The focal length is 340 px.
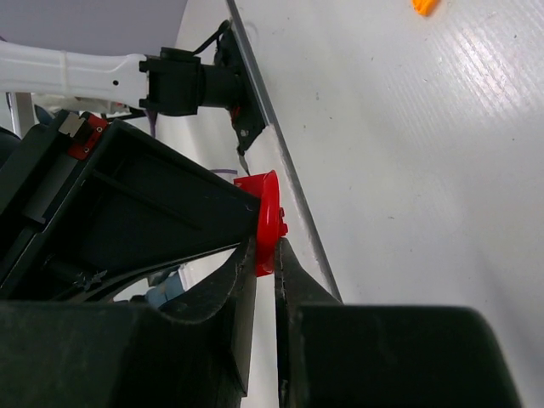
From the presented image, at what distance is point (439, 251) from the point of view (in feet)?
0.880

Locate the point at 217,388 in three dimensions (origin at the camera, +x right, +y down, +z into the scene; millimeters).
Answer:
(-11, 34, 60)

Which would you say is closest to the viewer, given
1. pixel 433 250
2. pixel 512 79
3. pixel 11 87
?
pixel 512 79

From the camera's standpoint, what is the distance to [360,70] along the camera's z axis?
322 millimetres

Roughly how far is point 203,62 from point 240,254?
616mm

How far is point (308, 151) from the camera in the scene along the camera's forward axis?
40.3cm

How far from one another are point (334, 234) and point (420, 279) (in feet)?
0.367

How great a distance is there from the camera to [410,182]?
28.7cm

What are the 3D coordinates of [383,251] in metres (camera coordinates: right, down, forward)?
(0.100, 0.047, 0.318)

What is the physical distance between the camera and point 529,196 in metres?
0.212

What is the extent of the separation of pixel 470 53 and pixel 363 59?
10.4 cm

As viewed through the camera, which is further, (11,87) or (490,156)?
(11,87)

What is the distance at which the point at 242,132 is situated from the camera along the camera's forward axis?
0.509m

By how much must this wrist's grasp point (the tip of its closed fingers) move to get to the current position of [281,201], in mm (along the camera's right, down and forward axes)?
(9, -20, 304)

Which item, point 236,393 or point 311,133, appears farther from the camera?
point 311,133

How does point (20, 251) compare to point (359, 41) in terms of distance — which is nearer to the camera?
point (20, 251)

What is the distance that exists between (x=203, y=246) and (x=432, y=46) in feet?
0.775

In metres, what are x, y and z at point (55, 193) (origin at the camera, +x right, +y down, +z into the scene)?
(-0.088, -0.003, 0.130)

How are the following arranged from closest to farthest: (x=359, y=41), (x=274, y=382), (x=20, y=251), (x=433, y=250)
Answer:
(x=274, y=382), (x=20, y=251), (x=433, y=250), (x=359, y=41)

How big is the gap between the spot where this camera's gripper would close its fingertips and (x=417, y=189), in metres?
0.182

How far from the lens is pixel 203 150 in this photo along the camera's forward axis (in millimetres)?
712

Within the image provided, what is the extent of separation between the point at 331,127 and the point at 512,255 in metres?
0.211

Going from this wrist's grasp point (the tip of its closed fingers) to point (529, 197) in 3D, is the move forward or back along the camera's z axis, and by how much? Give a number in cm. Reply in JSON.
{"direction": "forward", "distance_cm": 6.3}

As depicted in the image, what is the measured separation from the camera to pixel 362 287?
346 mm

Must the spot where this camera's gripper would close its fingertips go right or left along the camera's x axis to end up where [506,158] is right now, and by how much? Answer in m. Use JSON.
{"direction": "right", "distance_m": 0.158}

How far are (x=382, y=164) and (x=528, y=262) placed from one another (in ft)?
0.450

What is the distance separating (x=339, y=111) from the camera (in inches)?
13.85
